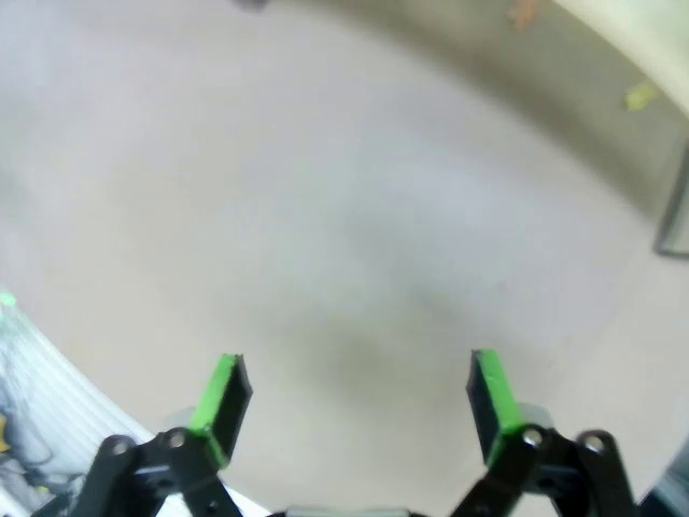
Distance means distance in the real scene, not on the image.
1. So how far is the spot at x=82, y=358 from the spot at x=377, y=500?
approximately 31.8 cm
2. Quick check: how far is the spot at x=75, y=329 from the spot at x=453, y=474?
approximately 38.3 cm
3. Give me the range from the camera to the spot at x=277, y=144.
approximately 28.3 cm
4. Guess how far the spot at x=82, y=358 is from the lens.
approximately 32.7 cm
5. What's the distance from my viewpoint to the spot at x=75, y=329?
approximately 32.4 cm
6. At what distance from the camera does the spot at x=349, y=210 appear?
approximately 28.2 cm
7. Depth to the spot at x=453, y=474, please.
approximately 29.3 cm
